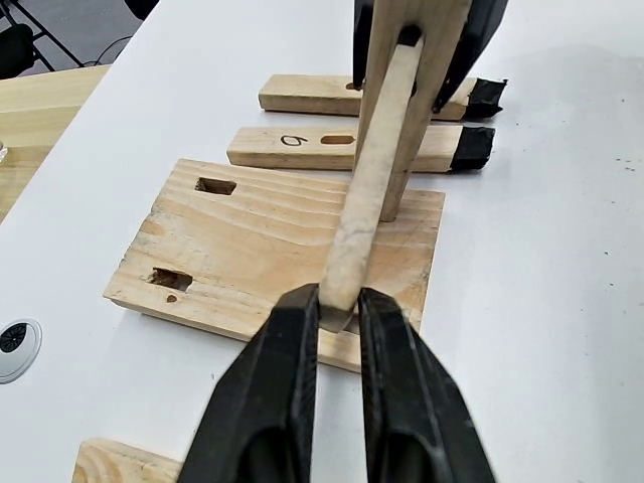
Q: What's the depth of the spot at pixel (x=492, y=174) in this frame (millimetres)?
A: Roughly 262 millimetres from the viewpoint.
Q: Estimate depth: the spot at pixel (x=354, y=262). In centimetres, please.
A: I'd estimate 9.1 centimetres.
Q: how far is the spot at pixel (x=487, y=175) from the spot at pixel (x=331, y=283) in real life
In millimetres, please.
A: Roughly 233 millimetres.
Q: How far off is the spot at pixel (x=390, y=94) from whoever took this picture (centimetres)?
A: Depth: 11.4 centimetres.
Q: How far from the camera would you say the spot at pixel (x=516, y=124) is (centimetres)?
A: The camera is 28.2 centimetres from the spot at pixel (x=516, y=124).
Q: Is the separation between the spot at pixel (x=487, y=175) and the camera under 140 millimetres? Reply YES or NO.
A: NO
